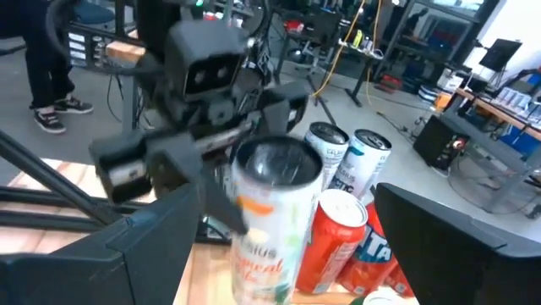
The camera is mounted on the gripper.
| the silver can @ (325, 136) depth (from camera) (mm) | 344 |
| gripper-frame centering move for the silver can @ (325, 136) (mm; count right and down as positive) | [60, 50] |
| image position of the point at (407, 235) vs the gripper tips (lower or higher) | lower |
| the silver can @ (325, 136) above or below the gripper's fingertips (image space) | above |
